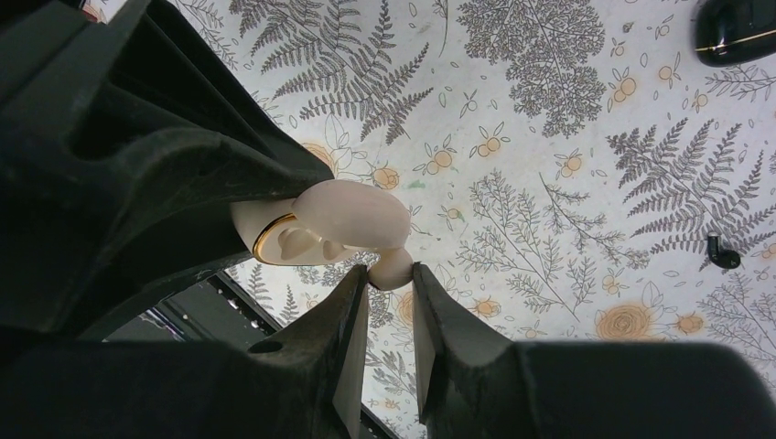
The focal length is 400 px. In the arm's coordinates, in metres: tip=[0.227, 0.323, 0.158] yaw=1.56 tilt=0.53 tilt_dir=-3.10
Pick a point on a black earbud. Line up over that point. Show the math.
Black earbud: pixel (723, 256)
Going straight down, the gripper lands at: (389, 272)
Error right in the image ≈ 0.249 m
Error up in the image ≈ -0.061 m, ignoring height (the point only appears above the landing spot because of the viewpoint)
Image right, in the arm's axes = (cos(yaw), sin(yaw)) = (cos(1.56), sin(1.56)) = (0.011, 1.000)
Image up, in the arm's axes = (-sin(yaw), cos(yaw)) = (-1.000, 0.011)
Move = error right × image right + error up × image up = 0.249 × (0.011, 1.000) + (-0.061) × (-1.000, 0.011) = (0.064, 0.248) m
New position = tip + move = (0.227, 0.323) + (0.064, 0.248) = (0.291, 0.571) m
Length of the move = √(0.064² + 0.248²) = 0.256 m
Lined up to begin with (within 0.02 m)? 0.256 ≥ 0.02, so no
